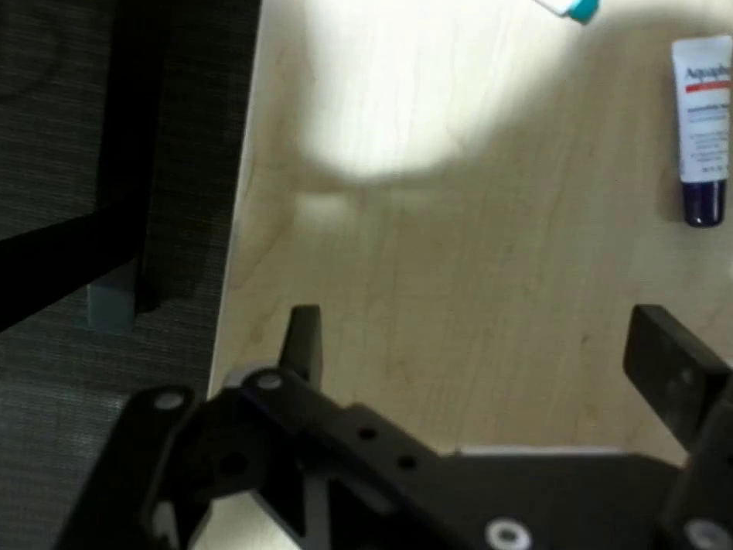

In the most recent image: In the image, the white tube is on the right.
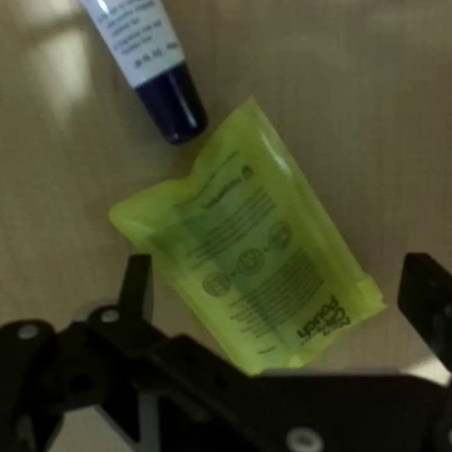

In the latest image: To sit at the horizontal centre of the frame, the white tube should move right.
